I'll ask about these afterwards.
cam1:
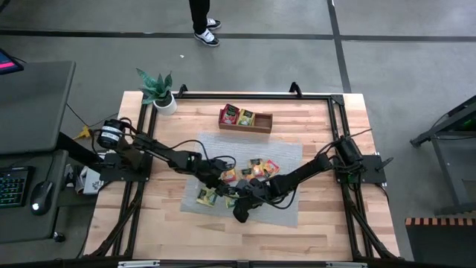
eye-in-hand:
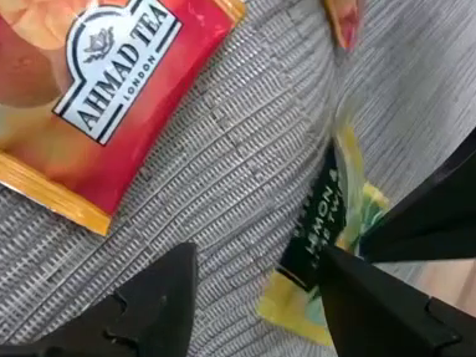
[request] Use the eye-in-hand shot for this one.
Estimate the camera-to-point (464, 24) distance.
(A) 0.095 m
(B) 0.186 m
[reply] B
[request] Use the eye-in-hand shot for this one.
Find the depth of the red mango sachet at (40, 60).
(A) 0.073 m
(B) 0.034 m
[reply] A
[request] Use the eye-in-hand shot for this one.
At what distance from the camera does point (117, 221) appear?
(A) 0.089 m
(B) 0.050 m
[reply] A
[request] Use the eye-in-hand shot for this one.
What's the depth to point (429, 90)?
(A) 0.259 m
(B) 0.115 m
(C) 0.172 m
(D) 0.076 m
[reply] C
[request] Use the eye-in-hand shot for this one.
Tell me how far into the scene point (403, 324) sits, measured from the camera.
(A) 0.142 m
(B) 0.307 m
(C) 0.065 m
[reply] C
